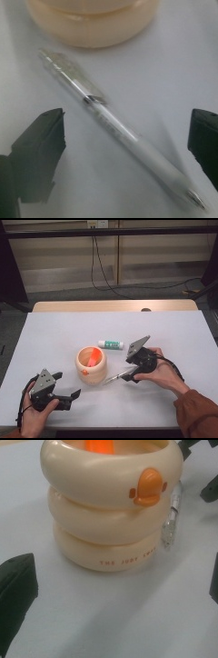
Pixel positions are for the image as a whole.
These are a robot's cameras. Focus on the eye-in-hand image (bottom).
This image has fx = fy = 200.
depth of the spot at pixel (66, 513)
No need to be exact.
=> around 14 centimeters
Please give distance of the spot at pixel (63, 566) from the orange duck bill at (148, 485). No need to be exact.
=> around 11 centimeters
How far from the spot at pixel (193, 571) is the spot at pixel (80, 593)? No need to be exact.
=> around 11 centimeters
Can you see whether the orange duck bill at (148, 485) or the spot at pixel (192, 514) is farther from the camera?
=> the spot at pixel (192, 514)
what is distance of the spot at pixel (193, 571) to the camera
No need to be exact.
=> around 19 centimeters
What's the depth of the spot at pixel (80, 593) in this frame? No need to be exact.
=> around 16 centimeters
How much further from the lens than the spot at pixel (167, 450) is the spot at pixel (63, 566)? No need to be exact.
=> around 6 centimeters
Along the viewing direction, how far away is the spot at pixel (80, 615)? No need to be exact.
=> around 15 centimeters
